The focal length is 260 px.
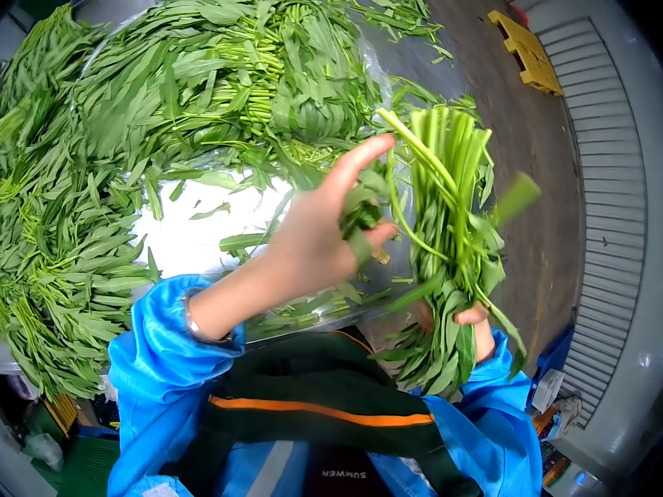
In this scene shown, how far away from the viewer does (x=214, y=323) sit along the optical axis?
0.19m

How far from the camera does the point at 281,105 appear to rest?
34.7 centimetres

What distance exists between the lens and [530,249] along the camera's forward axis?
1789 mm

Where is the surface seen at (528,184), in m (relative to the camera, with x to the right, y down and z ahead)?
(1.730, -0.566, 1.681)

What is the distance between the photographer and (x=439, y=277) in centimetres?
22.4

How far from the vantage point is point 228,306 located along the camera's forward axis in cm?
19.1

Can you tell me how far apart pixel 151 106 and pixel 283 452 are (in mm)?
464

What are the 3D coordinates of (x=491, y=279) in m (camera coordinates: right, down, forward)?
(0.173, 0.032, 0.233)

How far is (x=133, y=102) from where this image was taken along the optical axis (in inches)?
10.24

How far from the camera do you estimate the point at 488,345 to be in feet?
0.99

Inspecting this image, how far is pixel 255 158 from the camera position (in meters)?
0.38

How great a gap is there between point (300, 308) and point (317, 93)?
15.20 inches

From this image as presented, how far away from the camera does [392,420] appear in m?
0.21

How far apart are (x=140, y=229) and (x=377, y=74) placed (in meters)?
0.58

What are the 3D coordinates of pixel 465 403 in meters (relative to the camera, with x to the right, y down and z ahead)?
(0.216, 0.240, 0.306)

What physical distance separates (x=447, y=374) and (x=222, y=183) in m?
0.46
